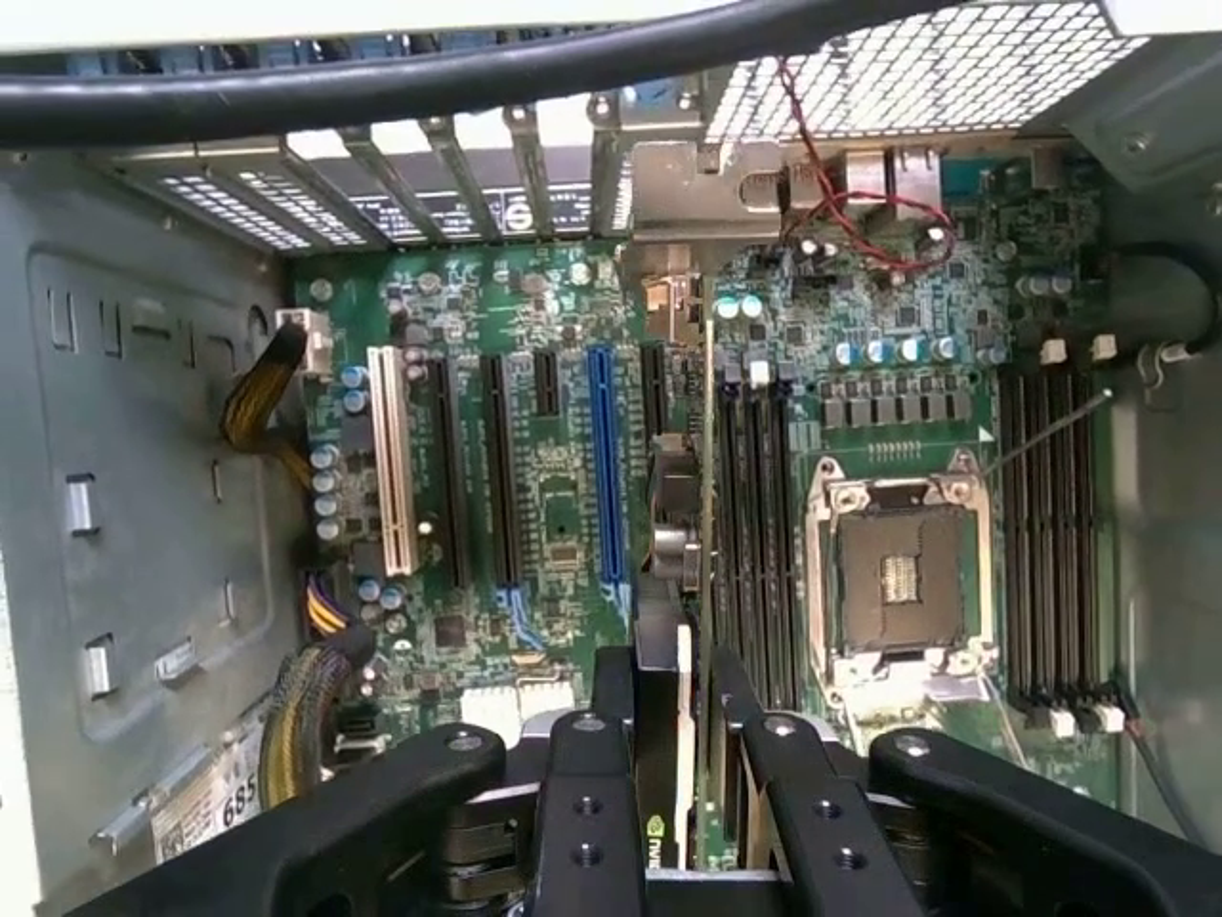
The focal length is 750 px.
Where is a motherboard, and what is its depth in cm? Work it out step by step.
Position in the image: (506, 402)
Opposite edges: (313, 499), (1105, 480)
Apparent size = √((1105 − 313)² + (499 − 480)²) = 792 px
Actual size ≈ 31.4 cm
Depth = focal length × actual size ÷ apparent size = 750 × 31.4 ÷ 792 = 29.7 cm
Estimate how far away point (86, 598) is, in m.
0.171
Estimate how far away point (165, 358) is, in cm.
21.1
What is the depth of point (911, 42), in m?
0.179
